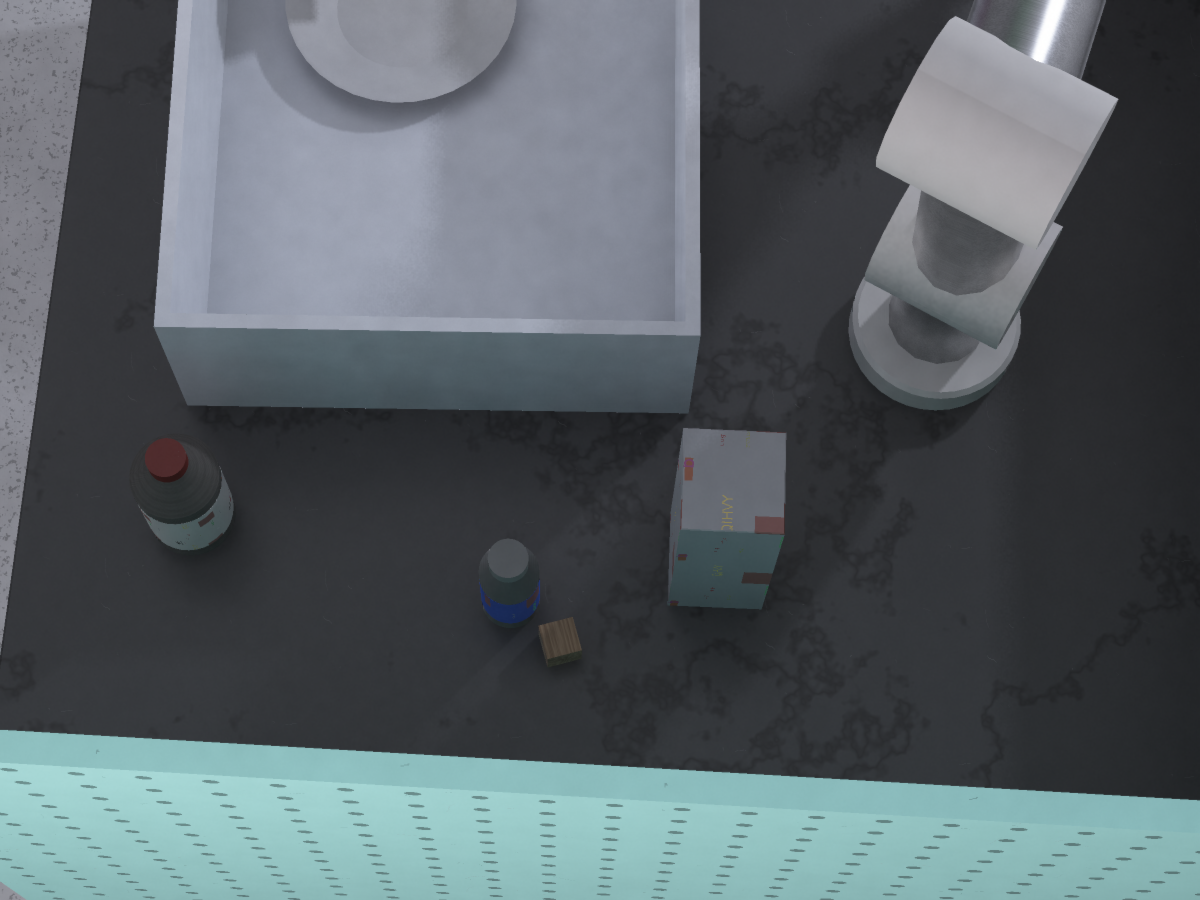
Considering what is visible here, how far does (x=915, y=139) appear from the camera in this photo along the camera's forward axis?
144.6 centimetres

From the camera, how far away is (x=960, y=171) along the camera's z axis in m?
1.444

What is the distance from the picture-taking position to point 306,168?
1991 mm

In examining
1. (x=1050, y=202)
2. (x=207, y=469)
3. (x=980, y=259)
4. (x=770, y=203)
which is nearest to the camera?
(x=1050, y=202)

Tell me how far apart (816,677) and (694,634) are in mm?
100

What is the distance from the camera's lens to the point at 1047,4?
1.484 metres

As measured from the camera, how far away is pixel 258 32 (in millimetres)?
2030

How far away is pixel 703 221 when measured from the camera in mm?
1985

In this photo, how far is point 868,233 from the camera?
1.984 metres

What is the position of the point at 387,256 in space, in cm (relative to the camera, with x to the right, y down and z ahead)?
(-17.3, -15.8, 196.7)

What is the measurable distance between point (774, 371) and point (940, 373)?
133 millimetres

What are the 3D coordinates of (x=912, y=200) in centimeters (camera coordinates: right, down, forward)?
(22.8, -18.2, 176.0)

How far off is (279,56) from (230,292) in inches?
8.50

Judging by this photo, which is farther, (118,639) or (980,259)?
(118,639)

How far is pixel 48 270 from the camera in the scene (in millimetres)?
2815

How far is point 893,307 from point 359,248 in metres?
0.436

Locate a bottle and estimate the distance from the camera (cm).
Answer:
[509,584], 178.0 cm
